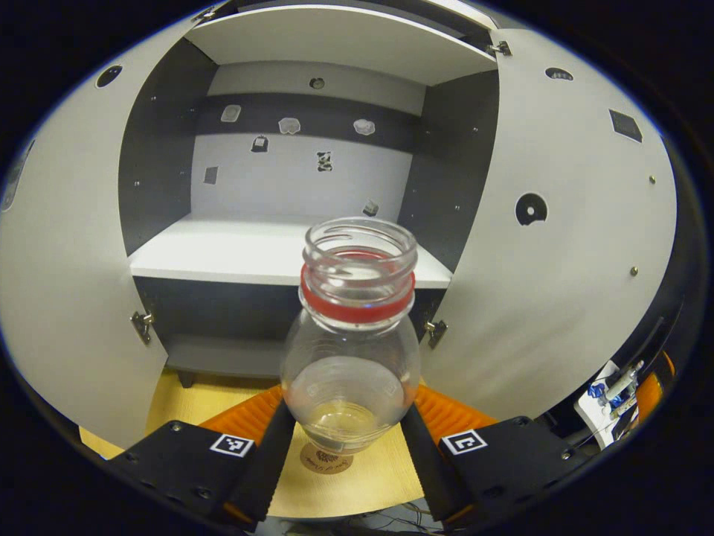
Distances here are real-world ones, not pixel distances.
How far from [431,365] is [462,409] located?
0.31 m

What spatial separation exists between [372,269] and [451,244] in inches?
13.71

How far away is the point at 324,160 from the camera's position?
472 mm

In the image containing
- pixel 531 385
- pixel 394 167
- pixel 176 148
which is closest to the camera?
pixel 531 385

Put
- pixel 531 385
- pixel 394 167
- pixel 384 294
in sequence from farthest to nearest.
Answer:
pixel 394 167 → pixel 531 385 → pixel 384 294

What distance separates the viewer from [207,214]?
0.45 meters

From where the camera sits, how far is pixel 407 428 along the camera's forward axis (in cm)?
9.5

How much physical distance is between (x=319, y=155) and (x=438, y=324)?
1.475ft

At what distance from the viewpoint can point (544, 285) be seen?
192 millimetres

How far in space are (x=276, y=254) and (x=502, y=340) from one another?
1.076ft

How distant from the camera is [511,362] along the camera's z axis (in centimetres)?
21.8

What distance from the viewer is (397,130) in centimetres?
46.2

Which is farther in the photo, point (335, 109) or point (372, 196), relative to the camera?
point (372, 196)

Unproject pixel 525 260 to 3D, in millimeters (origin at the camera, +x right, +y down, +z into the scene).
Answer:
(189, -10, 219)

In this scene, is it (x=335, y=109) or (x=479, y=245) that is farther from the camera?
(x=335, y=109)

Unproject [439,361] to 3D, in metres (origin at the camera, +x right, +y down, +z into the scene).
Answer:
(0.139, 0.176, 0.353)

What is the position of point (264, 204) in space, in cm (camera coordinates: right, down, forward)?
(-20.8, -16.4, 49.1)

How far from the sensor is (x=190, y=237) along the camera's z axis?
0.32 metres

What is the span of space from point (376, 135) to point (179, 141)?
0.42m

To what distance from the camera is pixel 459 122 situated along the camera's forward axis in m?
0.33

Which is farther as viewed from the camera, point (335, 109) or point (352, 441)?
point (335, 109)

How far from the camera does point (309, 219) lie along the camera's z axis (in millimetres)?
510

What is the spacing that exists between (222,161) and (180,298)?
1.106 ft
